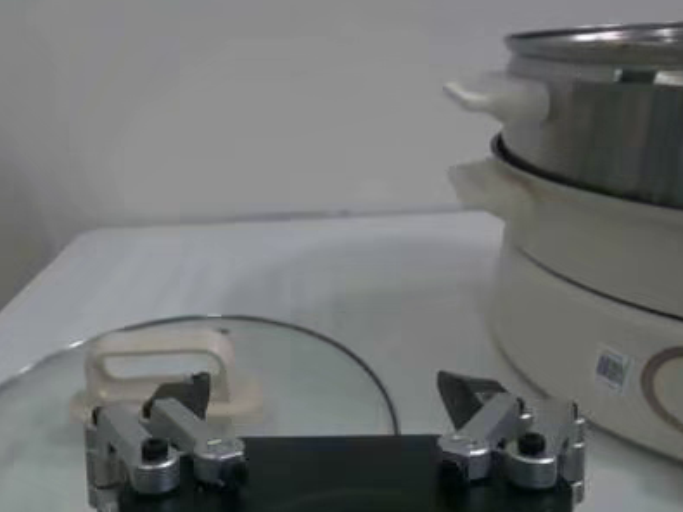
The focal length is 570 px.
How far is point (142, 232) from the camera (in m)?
0.70
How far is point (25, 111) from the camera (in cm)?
67.6
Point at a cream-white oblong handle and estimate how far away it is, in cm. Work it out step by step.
Location: (507, 97)
Endpoints: (453, 98), (548, 98)
Size in the image = 548 − 453 = 95 px
Real size ≈ 5.2 cm
Depth = focal length × real size ÷ size in the image = 570 × 5.2 ÷ 95 = 31.2 cm
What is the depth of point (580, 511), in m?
0.29
